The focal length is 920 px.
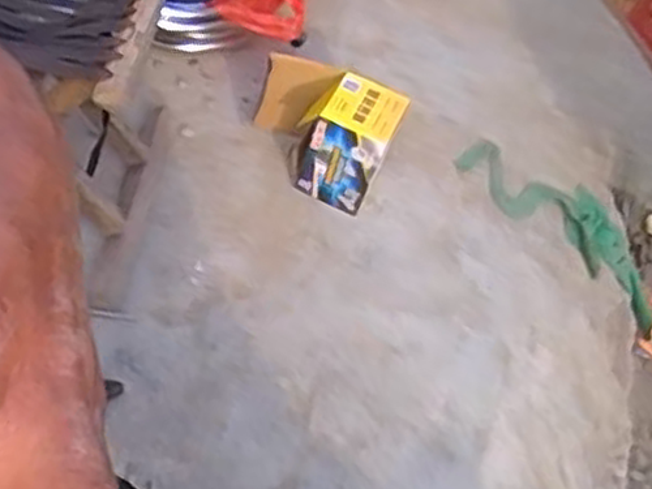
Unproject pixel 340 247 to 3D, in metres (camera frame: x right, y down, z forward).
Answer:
(0.016, 0.002, 1.083)

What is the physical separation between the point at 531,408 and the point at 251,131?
479 mm

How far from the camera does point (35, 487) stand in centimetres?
17.2

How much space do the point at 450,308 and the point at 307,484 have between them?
0.29 m

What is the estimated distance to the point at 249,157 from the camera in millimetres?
1160

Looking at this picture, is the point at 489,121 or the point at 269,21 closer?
the point at 269,21

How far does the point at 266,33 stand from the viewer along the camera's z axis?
1164 mm

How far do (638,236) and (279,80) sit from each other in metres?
0.66

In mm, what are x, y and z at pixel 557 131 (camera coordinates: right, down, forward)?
(333, -167, 1355)

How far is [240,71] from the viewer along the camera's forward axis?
1.22 metres

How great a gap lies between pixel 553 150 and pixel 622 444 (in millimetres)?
419

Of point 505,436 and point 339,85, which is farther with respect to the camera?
point 339,85

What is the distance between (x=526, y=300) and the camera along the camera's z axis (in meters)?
1.11

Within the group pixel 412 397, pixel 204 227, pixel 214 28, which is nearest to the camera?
pixel 412 397

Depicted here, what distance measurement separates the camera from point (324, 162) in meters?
1.08

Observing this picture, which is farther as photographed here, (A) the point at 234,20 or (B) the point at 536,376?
(A) the point at 234,20

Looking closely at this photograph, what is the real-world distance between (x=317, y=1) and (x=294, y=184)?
0.37 m

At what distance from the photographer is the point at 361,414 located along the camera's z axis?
3.013ft

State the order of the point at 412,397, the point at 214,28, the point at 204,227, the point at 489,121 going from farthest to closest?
the point at 489,121
the point at 214,28
the point at 204,227
the point at 412,397

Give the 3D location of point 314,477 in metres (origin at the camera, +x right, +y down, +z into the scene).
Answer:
(-0.012, 0.213, 0.869)

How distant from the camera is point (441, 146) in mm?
1240

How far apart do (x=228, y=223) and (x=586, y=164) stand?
577mm

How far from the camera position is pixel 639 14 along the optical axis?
5.171 feet
